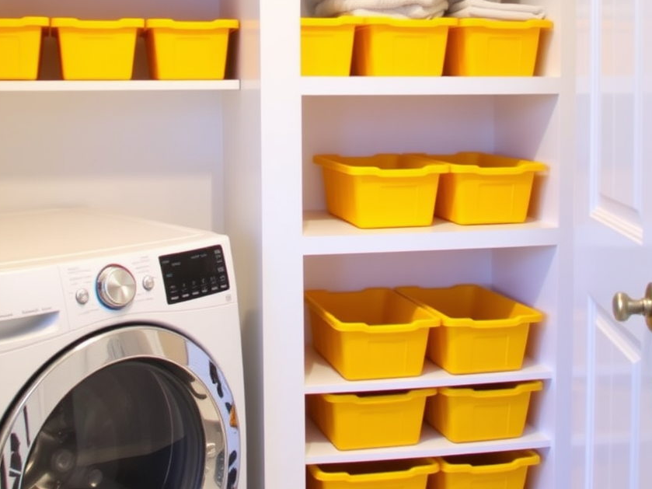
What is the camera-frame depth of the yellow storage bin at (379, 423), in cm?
219.3
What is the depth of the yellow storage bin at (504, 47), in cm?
222.7
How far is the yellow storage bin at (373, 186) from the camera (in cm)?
220.1
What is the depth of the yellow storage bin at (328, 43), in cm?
214.5
